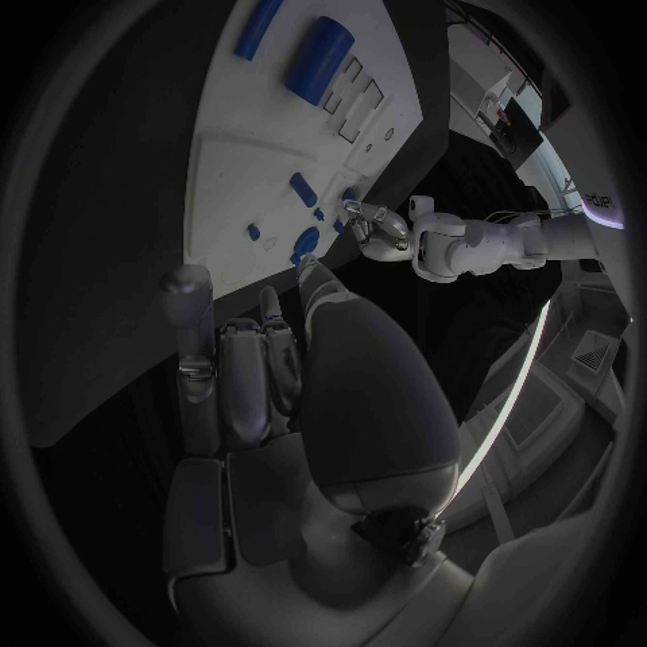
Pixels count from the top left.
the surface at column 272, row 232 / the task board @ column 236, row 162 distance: 12.2cm
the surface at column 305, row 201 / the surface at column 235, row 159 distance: 8.7cm
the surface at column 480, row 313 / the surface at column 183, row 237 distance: 126.9cm
